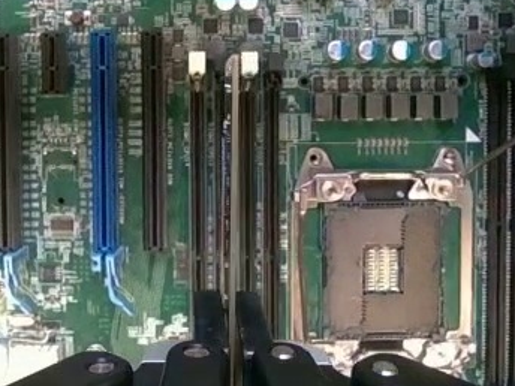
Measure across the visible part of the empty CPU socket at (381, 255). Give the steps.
Real span: about 7.5 cm
Edge pixels: (295, 255), (472, 255)
Apparent span = 472 - 295 = 177 px
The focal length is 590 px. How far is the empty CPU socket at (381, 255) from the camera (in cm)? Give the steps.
Depth = focal length * real span / apparent span = 590 * 7.5 / 177 = 25.0 cm
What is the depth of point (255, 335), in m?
0.120
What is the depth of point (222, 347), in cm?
11.3
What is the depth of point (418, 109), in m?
0.241
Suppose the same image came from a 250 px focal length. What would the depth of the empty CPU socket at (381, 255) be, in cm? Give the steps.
Depth = focal length * real span / apparent span = 250 * 7.5 / 177 = 10.6 cm
